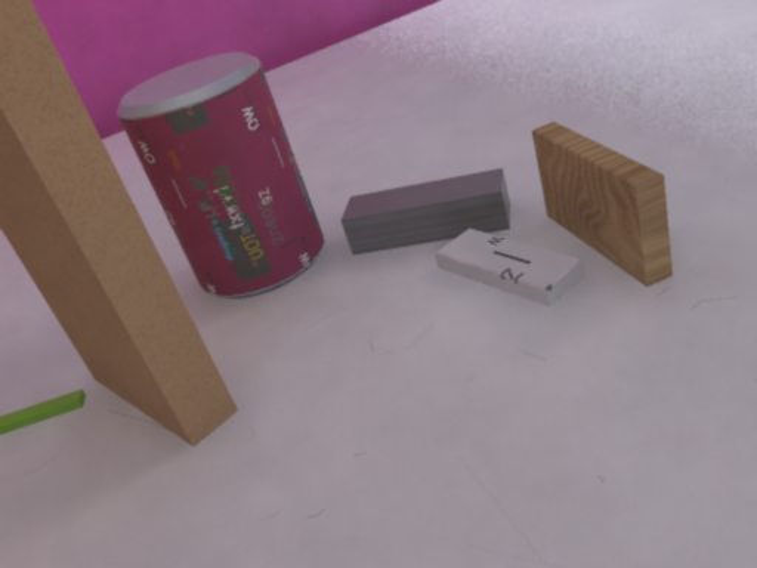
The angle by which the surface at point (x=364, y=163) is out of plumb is 90°.
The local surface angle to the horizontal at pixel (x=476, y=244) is 0°.
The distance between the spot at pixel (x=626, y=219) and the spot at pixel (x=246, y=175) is 18 centimetres.
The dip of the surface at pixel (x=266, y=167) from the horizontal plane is 90°.
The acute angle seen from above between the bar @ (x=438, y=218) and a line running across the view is 9°.
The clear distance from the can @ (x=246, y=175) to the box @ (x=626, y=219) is 12 centimetres.
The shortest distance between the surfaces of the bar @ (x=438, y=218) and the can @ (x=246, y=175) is 2 centimetres.
